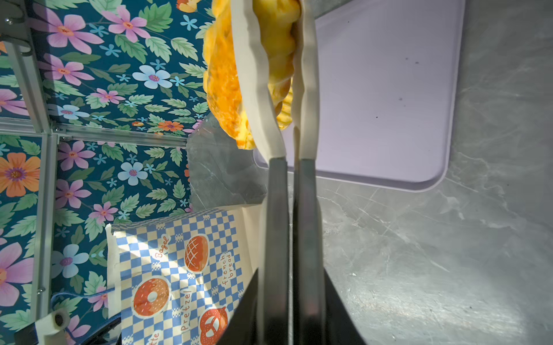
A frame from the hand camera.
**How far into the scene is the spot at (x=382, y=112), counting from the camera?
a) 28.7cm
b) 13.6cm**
a

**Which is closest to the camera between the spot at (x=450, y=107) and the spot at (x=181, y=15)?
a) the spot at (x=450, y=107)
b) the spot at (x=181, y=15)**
a

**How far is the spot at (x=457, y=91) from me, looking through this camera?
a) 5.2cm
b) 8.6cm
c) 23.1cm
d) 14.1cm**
c

